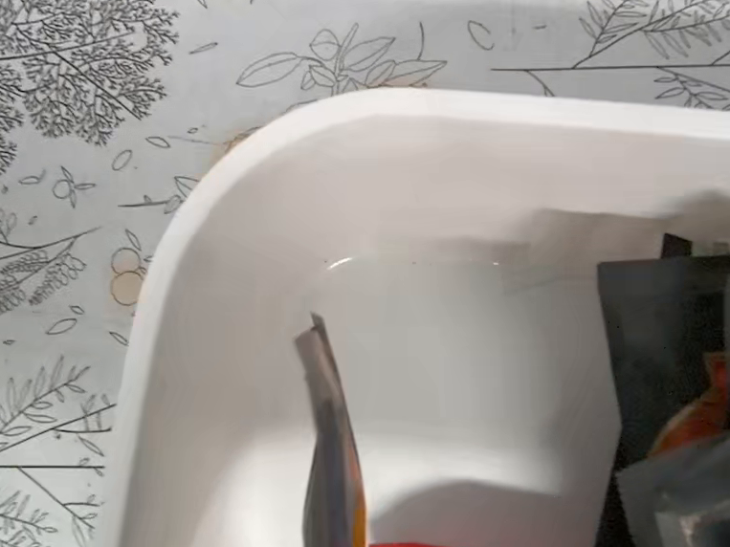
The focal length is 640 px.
> Could you estimate how far pixel (x=461, y=451) is from the camera?
[A] 3 cm
[B] 5 cm
[C] 9 cm
[D] 17 cm
[D] 17 cm
> distance camera pixel (x=408, y=471)
[A] 8 cm
[B] 37 cm
[C] 17 cm
[C] 17 cm
> Between pixel (x=652, y=349) and pixel (x=514, y=384), how far is it?
[A] 5 cm
[B] 3 cm
[A] 5 cm
> What is the depth value of pixel (x=565, y=439)?
[A] 29 cm
[B] 17 cm
[B] 17 cm
> 23 cm — is pixel (x=652, y=349) closer than that to the camera?
[A] No
[B] Yes
[B] Yes
> how far is pixel (x=408, y=471) from pixel (x=565, y=439) in real life
[A] 4 cm
[B] 8 cm
[A] 4 cm
